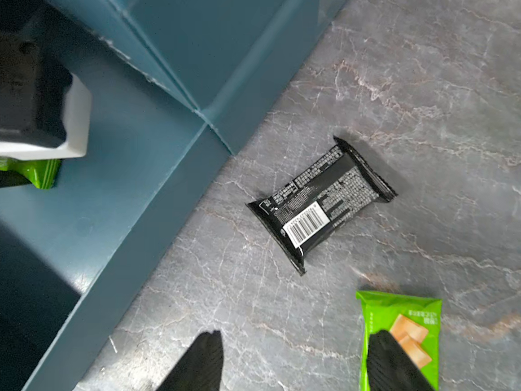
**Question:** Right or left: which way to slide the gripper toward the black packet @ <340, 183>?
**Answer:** The black packet @ <340, 183>? right.

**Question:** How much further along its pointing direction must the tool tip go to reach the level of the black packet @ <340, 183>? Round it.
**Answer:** Roughly 10 cm.

